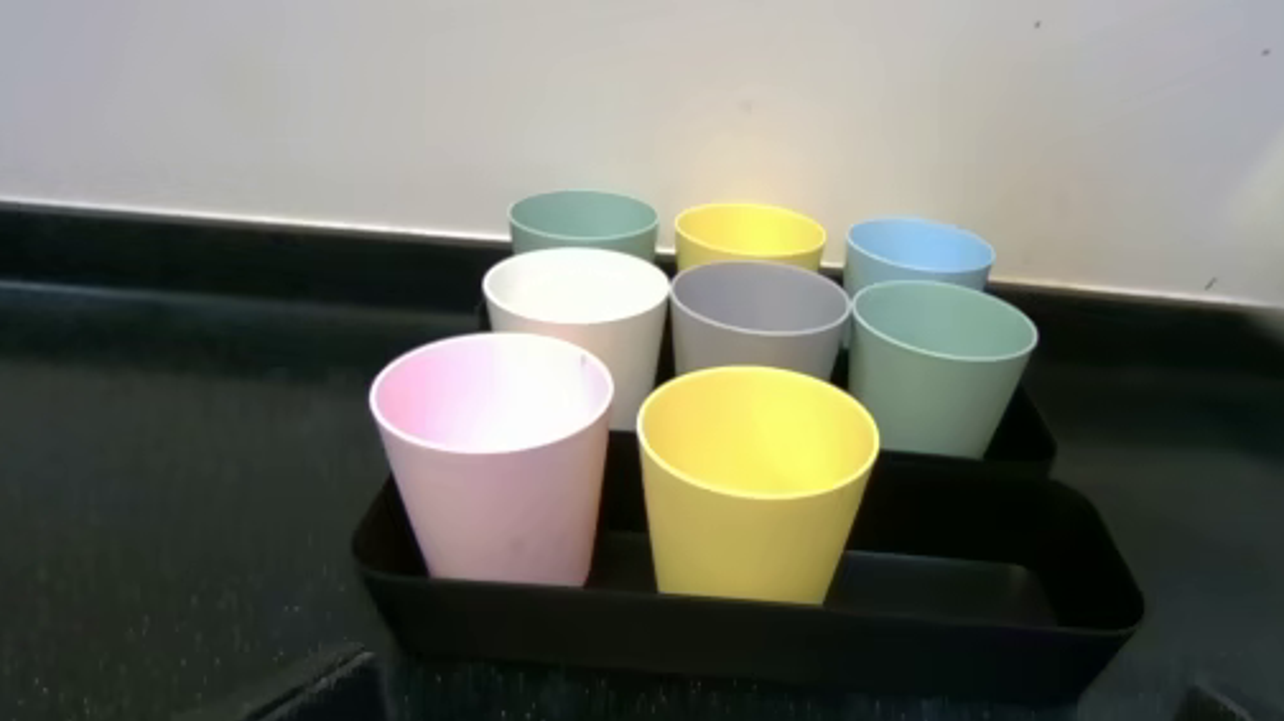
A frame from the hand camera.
The pink cup @ 487,403 measures 6.7cm across.
The camera is separated from the black tray @ 987,599 by 33.0cm.
The blue cup @ 900,240 and the pink cup @ 487,403 differ in depth, and the closer of them is the pink cup.
